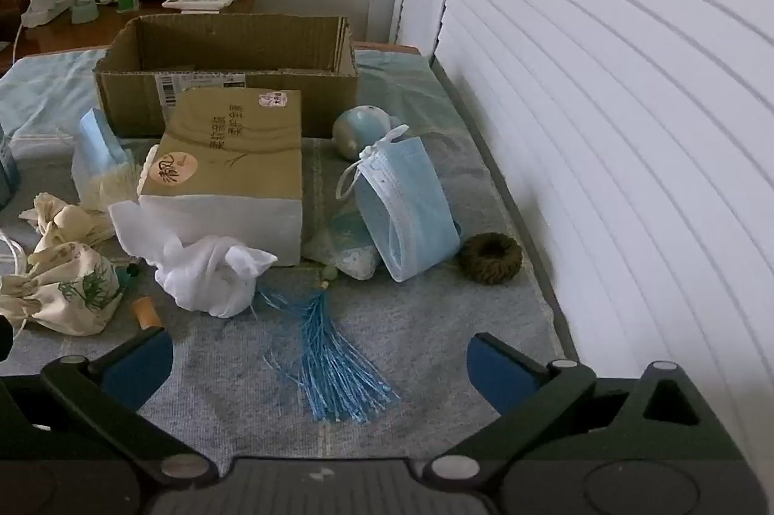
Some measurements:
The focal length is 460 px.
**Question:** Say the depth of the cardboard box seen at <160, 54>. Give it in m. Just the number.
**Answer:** 0.447

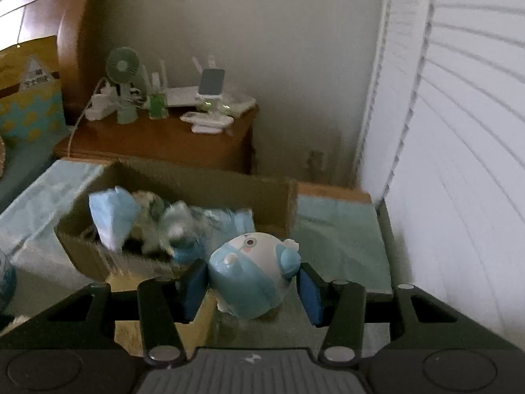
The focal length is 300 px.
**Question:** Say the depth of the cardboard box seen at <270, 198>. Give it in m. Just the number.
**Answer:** 0.330

